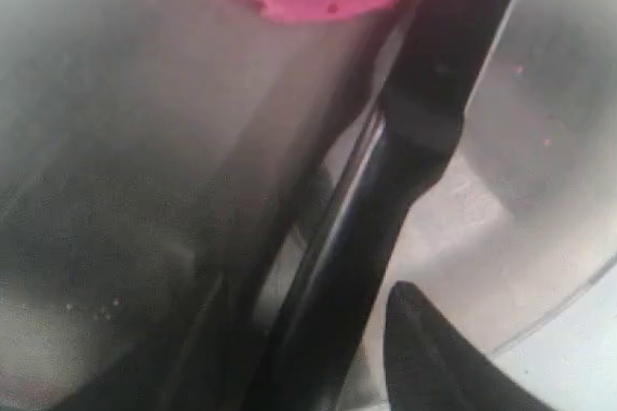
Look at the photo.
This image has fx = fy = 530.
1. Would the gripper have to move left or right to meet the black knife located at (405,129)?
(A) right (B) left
(A)
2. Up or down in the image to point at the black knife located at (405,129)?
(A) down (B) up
(B)
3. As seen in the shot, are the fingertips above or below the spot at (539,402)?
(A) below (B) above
(B)
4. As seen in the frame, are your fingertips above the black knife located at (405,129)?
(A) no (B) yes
(A)
